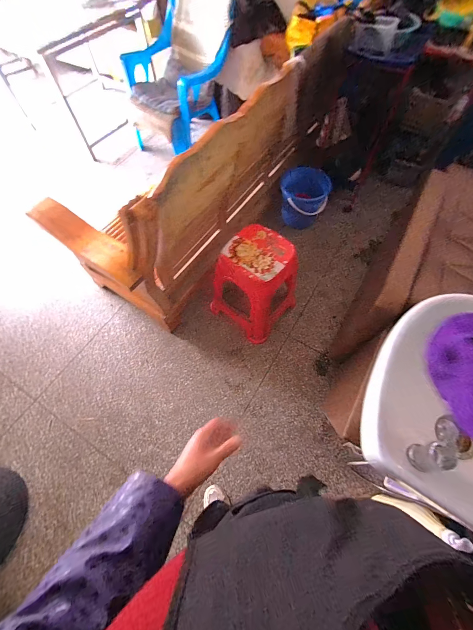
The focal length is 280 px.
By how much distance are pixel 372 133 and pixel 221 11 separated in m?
1.267

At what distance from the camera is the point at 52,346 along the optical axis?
1448 mm

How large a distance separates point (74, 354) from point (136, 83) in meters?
1.969

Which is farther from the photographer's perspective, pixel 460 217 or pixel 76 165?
pixel 76 165

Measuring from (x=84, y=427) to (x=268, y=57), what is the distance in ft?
8.825

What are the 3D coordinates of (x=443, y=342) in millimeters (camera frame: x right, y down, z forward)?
(208, 28, 278)

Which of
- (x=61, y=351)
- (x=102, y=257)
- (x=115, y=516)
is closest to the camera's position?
(x=115, y=516)

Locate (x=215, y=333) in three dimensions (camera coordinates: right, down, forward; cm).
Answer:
(-11.1, 10.1, 147.5)

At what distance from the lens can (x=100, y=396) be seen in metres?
1.337

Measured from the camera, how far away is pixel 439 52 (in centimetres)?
140.5

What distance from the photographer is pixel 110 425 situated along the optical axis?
1.274 meters

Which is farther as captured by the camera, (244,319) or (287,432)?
(244,319)

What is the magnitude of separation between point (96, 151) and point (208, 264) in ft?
4.995

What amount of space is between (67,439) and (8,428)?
0.970 ft

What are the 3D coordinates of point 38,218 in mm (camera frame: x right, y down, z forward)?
(-792, -386, 1110)

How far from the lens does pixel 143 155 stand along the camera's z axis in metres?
2.207

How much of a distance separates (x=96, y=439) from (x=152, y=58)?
2.685 m

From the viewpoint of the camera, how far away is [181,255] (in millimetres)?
1256

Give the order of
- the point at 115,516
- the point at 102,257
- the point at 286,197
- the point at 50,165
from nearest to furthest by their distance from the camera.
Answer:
the point at 115,516, the point at 102,257, the point at 286,197, the point at 50,165

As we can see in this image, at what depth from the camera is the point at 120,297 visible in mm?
1546

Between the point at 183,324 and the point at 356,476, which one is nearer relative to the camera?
the point at 356,476

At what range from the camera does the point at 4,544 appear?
109.6 cm

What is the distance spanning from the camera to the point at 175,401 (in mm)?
1324
